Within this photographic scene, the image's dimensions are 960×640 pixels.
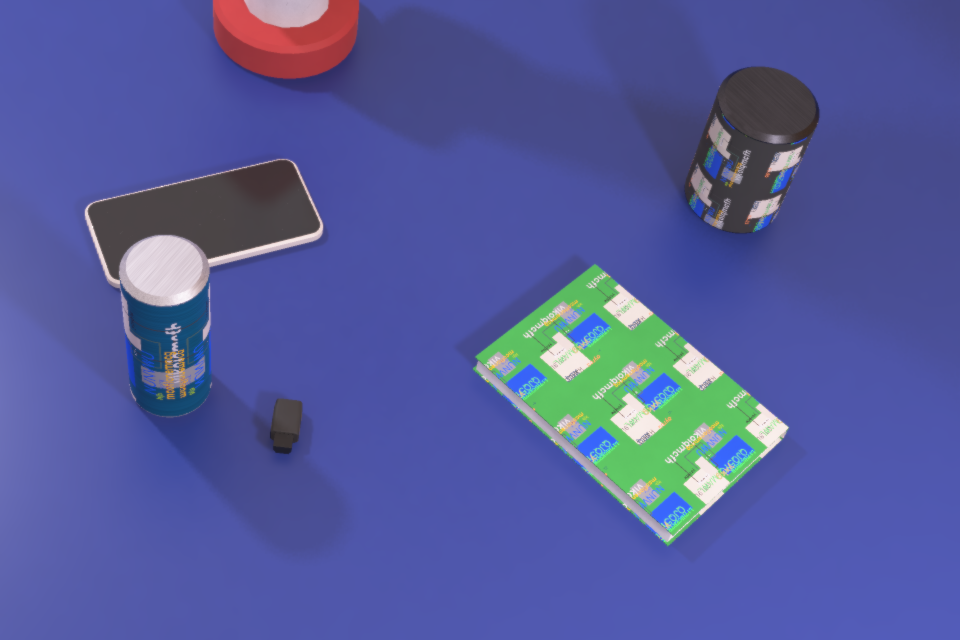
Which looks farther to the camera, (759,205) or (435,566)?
(759,205)

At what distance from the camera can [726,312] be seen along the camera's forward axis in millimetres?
1146

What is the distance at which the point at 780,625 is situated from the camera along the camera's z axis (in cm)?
100.7

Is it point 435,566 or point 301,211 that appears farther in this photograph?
point 301,211

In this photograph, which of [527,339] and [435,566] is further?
[527,339]

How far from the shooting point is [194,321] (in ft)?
3.141

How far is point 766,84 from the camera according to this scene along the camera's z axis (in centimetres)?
113.0

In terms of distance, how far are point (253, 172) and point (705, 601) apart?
1.464 feet

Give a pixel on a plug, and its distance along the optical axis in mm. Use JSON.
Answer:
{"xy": [285, 424], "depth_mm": 1030}

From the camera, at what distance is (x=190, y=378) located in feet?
3.293

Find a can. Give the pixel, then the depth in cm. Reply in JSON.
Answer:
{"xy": [167, 324], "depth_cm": 94.6}

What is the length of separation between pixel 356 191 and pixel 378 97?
0.097 metres

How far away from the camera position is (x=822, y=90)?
1291 millimetres

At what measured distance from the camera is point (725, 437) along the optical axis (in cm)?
106.5

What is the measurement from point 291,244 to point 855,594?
1.492ft

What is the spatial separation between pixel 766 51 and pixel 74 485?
2.191ft

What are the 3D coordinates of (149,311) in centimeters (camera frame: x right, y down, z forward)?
(-19.6, -0.5, 93.6)

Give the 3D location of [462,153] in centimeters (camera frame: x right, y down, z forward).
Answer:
(-1.3, -12.7, 120.1)

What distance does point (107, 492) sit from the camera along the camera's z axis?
1.000 m
